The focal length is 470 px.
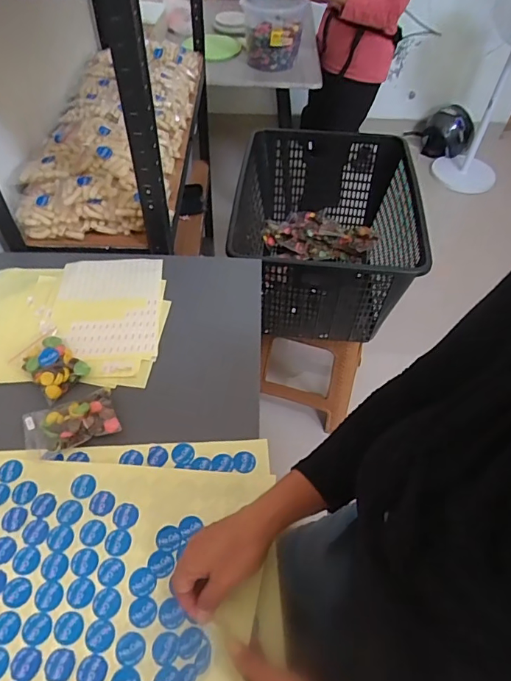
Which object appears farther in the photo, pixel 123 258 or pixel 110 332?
pixel 123 258

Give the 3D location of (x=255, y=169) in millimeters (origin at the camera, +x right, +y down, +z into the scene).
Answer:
(1, -454, 1239)

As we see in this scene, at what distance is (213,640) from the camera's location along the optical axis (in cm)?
43.4

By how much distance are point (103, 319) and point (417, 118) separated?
2.304 metres

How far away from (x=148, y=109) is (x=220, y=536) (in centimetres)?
56.6

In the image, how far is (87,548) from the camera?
0.505 meters

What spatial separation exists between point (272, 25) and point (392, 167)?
1.761 ft

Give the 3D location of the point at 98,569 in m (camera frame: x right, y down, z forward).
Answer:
(-0.166, 0.242, 0.494)

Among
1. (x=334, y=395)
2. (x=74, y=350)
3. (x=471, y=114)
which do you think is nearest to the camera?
(x=74, y=350)

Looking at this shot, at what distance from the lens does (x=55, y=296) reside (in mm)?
704

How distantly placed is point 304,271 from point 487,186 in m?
1.696

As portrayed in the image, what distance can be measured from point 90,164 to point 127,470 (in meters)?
0.575

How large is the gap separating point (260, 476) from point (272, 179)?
0.932 metres

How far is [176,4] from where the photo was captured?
1.493m

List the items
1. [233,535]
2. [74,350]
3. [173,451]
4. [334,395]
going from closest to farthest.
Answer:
[233,535]
[173,451]
[74,350]
[334,395]

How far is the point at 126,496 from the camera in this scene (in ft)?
1.779

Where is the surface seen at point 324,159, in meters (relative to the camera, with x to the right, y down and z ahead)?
(0.181, -0.478, 1.232)

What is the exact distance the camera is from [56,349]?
63.6 centimetres

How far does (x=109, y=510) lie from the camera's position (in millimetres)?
532

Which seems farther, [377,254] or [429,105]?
[429,105]

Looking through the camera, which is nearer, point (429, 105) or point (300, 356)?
point (300, 356)

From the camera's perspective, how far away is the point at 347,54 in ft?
4.966

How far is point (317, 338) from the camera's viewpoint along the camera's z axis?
44.99 inches
